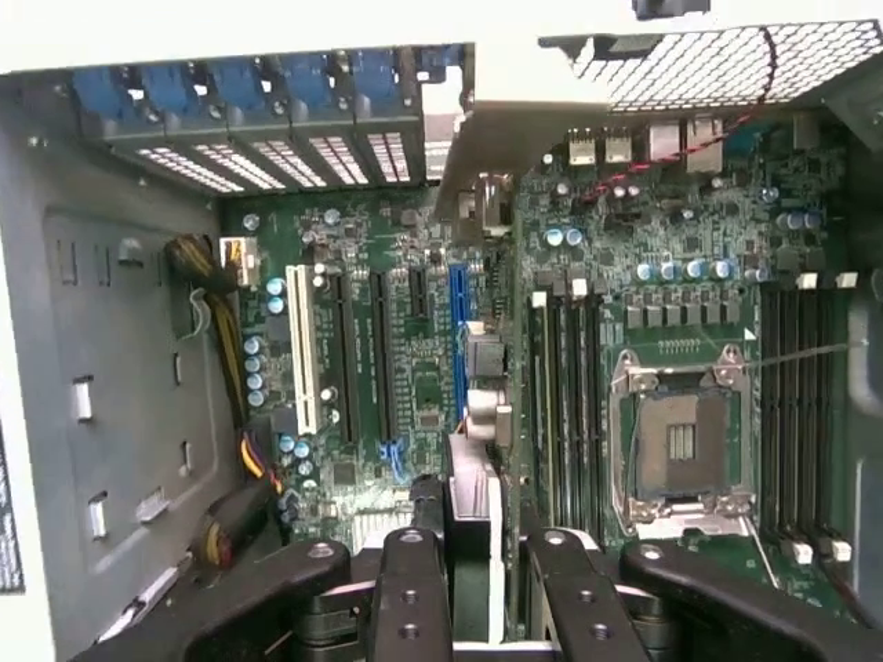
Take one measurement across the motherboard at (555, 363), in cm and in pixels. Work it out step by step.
Actual span ≈ 31.7 cm
Edge pixels: (246, 356), (843, 370)
Apparent span = sqrt((843 - 246)^2 + (370 - 356)^2) = 597 px
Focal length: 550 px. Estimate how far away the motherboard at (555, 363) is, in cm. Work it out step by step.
Distance from the camera = focal length * actual span / apparent span = 550 * 31.7 / 597 = 29.2 cm
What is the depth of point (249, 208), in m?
0.279
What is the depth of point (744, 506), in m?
0.291
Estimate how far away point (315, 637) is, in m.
0.094
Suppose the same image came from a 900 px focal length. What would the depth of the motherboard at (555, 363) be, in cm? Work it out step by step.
Distance from the camera = focal length * actual span / apparent span = 900 * 31.7 / 597 = 47.8 cm
